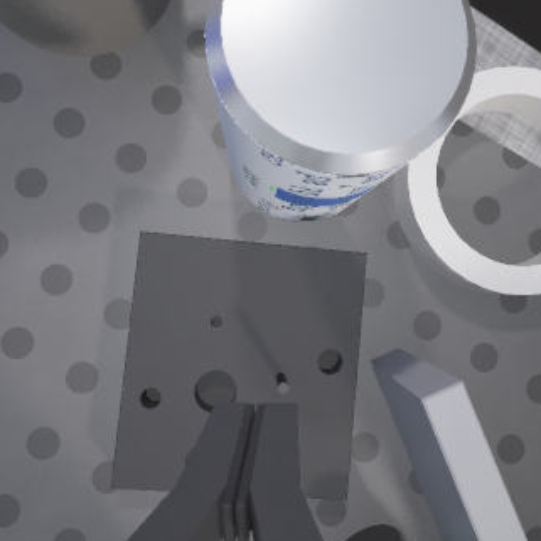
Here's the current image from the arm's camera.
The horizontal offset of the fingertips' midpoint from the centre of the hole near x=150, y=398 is 4.5 centimeters.
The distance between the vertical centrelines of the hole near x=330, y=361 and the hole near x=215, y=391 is 4.9 centimeters.
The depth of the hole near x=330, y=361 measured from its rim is 1.2 centimeters.
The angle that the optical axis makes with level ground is 88°.
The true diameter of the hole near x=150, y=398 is 0.8 centimeters.
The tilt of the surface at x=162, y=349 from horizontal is 0°.
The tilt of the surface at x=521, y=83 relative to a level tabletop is 0°.
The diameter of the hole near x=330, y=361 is 1.1 centimeters.
